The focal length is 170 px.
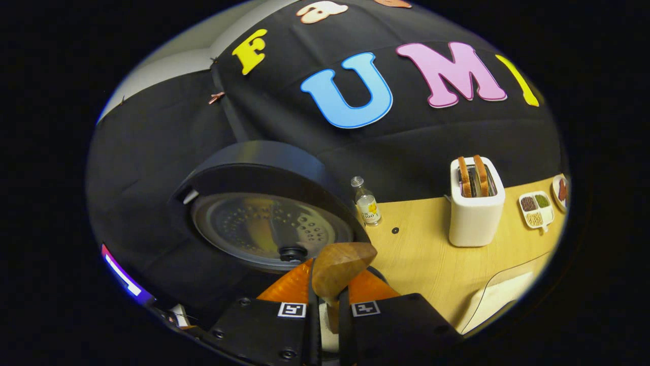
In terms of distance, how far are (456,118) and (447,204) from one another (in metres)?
0.398

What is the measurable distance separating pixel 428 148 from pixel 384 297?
26.53 inches

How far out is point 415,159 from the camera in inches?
23.85

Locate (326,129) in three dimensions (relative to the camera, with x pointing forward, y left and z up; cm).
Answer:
(64.7, 0.1, 27.0)

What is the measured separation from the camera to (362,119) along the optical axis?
1.912 feet

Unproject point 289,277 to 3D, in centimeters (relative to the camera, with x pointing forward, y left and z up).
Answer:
(9.9, 2.7, -7.5)

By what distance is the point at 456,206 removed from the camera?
0.261m

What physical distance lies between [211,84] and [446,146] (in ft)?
4.423

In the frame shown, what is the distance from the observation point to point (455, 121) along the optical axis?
1.499 ft

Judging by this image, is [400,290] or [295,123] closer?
[400,290]

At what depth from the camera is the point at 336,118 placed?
0.608 metres

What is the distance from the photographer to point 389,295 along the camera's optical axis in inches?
2.84

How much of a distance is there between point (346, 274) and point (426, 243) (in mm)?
453

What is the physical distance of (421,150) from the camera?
1.893ft

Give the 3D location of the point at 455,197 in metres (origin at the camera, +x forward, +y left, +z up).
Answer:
(0.269, -0.279, -0.026)

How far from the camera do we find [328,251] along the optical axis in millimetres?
92

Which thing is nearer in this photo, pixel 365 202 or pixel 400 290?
pixel 400 290

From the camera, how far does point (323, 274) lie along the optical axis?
0.272 ft

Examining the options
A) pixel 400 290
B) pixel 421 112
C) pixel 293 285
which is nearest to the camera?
pixel 293 285

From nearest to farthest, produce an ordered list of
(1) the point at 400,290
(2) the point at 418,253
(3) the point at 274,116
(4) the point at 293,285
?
(4) the point at 293,285 → (1) the point at 400,290 → (2) the point at 418,253 → (3) the point at 274,116

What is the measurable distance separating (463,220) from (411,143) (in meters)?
0.431

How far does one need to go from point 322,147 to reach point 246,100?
0.501m
